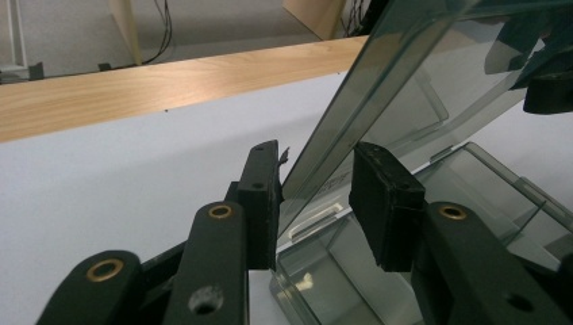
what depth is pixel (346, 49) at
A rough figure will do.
441mm
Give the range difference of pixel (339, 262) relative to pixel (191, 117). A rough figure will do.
-64mm
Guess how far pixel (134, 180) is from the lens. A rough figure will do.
201mm
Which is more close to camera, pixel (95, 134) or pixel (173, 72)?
pixel (95, 134)
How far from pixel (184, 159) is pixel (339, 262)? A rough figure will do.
134mm
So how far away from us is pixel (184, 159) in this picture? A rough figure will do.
222mm
